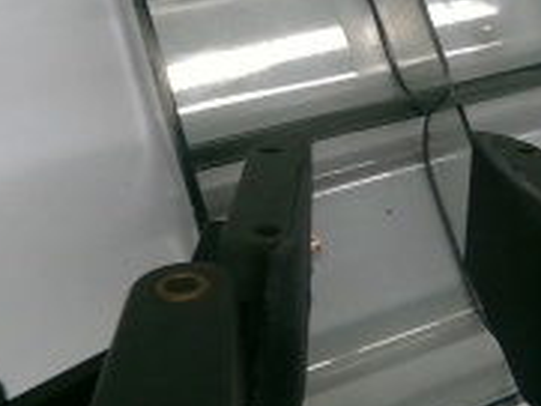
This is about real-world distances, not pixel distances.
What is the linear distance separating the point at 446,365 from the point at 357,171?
0.166 ft

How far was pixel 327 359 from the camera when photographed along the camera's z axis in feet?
0.48

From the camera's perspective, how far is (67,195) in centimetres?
14.7

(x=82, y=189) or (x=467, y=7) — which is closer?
(x=82, y=189)

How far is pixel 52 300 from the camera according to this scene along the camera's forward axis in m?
0.14

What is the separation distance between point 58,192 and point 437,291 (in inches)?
3.50

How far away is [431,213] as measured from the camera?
0.16 metres

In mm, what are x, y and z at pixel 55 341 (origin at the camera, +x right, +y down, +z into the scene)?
(-44, 29, 141)

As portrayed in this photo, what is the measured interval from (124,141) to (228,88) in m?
0.03

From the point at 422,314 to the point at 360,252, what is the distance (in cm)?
2.1

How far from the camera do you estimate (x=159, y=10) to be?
15.6cm

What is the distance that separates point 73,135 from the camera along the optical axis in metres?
0.15

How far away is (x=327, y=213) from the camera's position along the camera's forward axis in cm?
15.2

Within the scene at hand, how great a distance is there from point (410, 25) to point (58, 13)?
0.266ft

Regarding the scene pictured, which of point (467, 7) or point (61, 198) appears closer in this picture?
point (61, 198)

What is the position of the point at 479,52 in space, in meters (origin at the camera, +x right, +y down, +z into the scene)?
(0.056, -0.040, 0.166)

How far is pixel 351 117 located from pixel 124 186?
5.3cm

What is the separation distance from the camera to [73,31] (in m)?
0.15

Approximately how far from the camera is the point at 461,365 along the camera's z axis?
0.494ft

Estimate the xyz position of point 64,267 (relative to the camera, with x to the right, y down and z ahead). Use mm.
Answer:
(-43, 13, 144)
